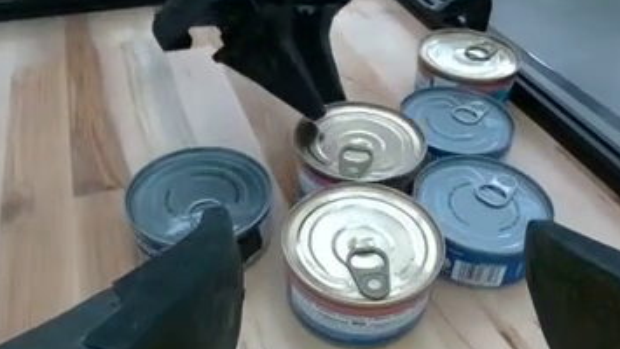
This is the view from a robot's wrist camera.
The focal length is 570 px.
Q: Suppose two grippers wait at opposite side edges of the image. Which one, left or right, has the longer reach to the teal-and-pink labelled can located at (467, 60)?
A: Left
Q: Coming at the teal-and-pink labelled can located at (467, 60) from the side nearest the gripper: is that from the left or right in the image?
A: Left
